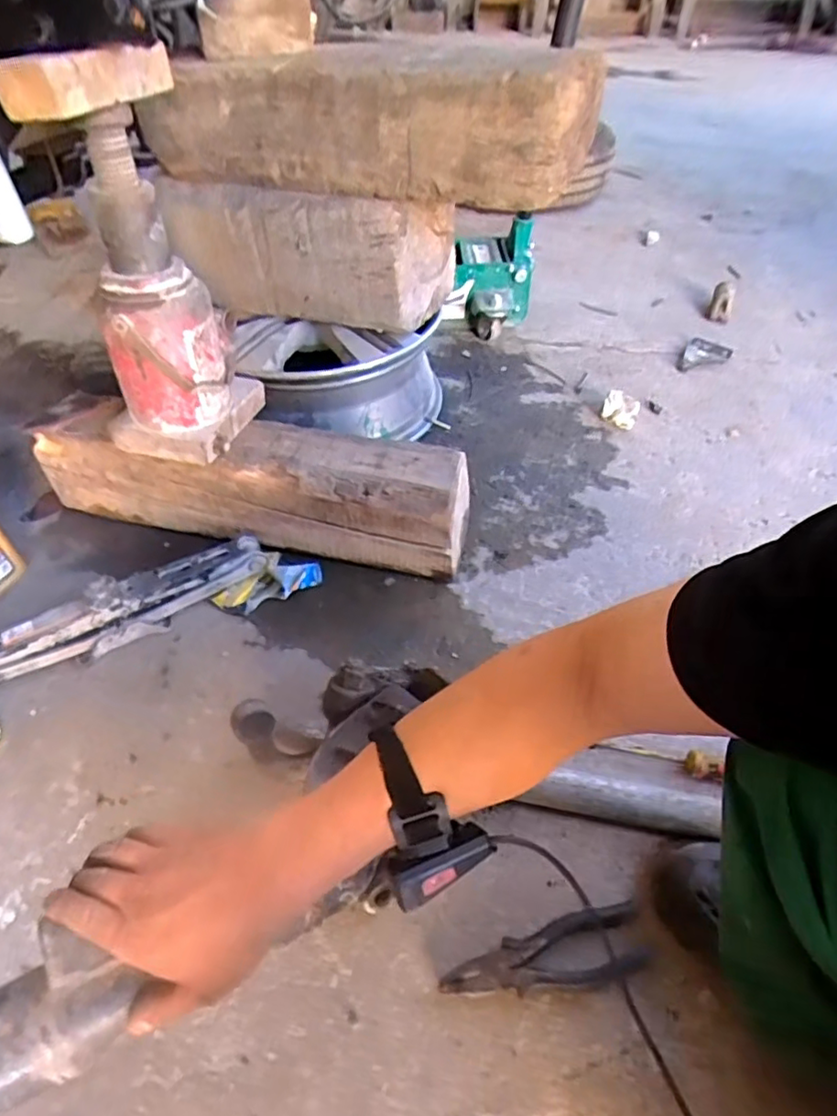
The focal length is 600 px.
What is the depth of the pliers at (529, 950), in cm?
54.7
